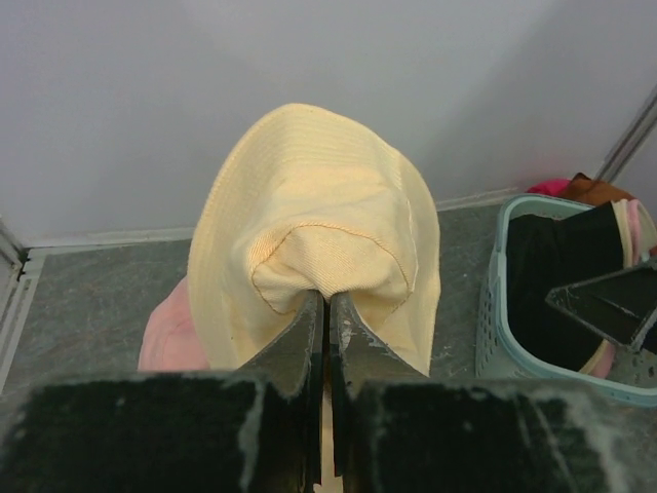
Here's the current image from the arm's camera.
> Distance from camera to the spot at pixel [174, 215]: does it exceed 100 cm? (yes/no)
no
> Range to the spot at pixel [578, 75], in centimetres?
65.5
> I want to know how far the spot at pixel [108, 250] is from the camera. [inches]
28.2
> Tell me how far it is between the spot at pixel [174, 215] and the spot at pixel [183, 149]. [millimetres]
147
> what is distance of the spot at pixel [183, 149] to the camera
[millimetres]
618
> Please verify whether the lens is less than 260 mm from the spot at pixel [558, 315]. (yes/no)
no
